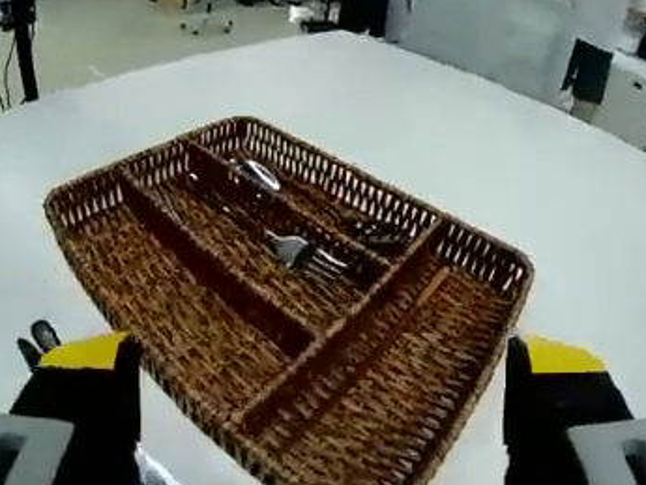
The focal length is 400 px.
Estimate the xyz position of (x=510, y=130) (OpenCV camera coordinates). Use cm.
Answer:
(35.6, -19.9, 66.5)

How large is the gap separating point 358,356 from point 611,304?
301 millimetres

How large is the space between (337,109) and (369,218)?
30.6 centimetres

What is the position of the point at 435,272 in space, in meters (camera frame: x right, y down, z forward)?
(0.099, 0.029, 0.343)

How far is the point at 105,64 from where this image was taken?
252.9 centimetres

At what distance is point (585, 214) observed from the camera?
48.7 centimetres

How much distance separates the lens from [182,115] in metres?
0.532

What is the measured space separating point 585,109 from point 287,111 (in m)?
2.444

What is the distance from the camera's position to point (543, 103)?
814 millimetres

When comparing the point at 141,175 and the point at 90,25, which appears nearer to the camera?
the point at 141,175

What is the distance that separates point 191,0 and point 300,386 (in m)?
4.448

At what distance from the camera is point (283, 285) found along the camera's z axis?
1.051ft

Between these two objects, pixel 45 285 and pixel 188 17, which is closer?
pixel 45 285

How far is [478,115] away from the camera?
0.694 metres

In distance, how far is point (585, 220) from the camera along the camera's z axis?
476mm

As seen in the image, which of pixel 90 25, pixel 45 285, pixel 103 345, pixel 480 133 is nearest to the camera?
pixel 103 345

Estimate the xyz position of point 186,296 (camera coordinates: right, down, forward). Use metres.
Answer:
(-0.106, 0.046, 0.297)

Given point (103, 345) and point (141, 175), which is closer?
point (103, 345)

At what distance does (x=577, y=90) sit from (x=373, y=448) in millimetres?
2510

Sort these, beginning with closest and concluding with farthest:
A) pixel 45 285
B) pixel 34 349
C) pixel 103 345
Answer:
pixel 103 345 < pixel 34 349 < pixel 45 285

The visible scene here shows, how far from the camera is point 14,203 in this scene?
0.340 meters

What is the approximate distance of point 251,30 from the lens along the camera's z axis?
11.558ft

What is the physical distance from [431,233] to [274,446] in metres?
0.207
